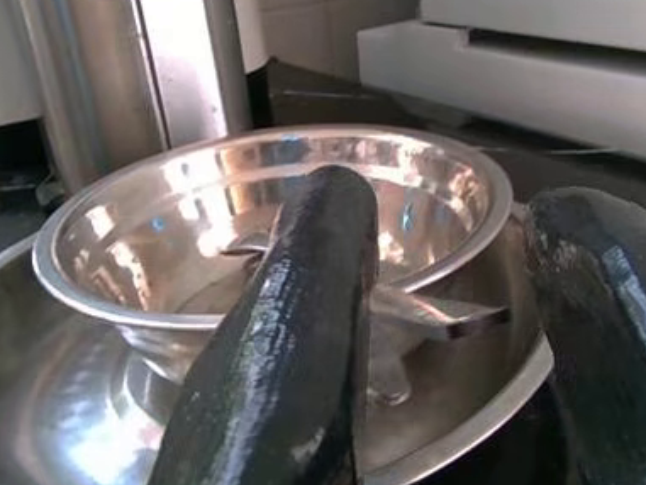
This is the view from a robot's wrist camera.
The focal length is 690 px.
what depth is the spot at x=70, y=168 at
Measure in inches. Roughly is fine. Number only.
14
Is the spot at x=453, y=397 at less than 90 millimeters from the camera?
nope
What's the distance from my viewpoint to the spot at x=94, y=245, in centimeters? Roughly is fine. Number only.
23
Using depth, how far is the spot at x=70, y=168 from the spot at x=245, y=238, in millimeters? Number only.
146
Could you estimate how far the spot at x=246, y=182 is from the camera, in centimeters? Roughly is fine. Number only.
27
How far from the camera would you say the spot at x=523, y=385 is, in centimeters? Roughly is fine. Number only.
16
